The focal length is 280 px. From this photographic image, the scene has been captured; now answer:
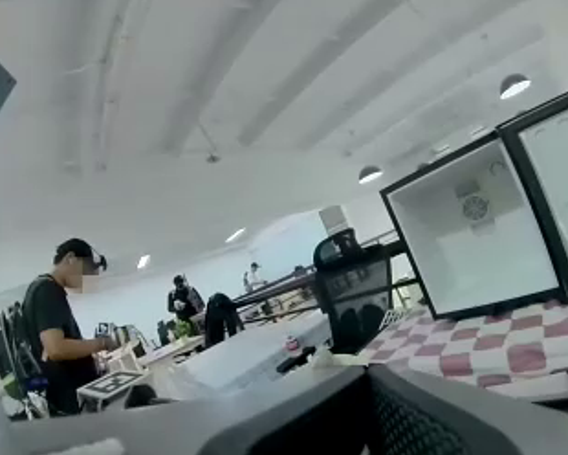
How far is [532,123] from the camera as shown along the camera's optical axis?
454 mm

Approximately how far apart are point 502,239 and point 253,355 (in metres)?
1.407

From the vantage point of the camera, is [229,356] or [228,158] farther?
[228,158]

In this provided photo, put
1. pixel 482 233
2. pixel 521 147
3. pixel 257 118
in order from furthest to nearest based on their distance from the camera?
1. pixel 257 118
2. pixel 482 233
3. pixel 521 147

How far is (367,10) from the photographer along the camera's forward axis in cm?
291.0

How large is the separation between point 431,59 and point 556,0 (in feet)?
7.537

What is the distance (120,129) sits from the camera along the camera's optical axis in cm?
370.5

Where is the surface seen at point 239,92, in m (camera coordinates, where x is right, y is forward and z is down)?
(-0.712, 3.912, -1.918)

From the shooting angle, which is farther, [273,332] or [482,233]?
[273,332]

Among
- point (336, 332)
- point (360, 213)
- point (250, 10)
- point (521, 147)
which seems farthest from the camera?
point (360, 213)

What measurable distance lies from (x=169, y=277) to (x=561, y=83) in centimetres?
788.9

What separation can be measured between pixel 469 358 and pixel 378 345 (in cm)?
40.3

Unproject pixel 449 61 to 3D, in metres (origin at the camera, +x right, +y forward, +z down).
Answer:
(2.631, 3.722, -2.914)

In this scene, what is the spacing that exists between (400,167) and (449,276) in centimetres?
505.8

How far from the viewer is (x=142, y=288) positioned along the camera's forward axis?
5.107 meters

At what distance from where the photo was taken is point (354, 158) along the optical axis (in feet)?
19.264

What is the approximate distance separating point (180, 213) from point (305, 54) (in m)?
3.272

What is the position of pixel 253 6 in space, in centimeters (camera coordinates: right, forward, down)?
(-46.9, 266.8, -238.1)

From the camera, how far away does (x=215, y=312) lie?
2912 millimetres

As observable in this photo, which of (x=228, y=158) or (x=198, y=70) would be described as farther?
(x=228, y=158)

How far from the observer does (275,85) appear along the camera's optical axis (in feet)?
13.055

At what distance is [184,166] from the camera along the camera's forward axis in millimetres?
4875

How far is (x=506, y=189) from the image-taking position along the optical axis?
71.5cm
